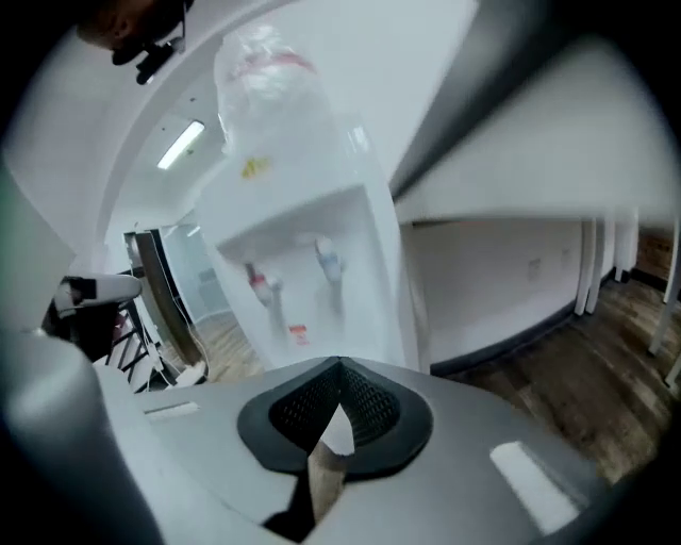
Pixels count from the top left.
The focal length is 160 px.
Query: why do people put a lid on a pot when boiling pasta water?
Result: it traps the heat so the water boils faster.
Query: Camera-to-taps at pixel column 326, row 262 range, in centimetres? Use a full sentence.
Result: From the lens, the taps at pixel column 326, row 262 are about 18.7 cm away.
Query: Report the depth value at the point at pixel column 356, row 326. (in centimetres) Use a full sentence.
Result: The distance from the camera to the point at pixel column 356, row 326 is 26.1 cm.
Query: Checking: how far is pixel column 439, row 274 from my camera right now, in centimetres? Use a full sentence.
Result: From where the picture was taken, pixel column 439, row 274 is about 46.5 cm away.
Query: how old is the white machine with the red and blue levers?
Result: i can't tell its age from the photo.
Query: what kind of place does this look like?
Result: an indoor office-like room
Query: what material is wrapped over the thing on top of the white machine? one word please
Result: plastic
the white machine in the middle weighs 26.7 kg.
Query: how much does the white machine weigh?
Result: it weighs 26.7 kg.
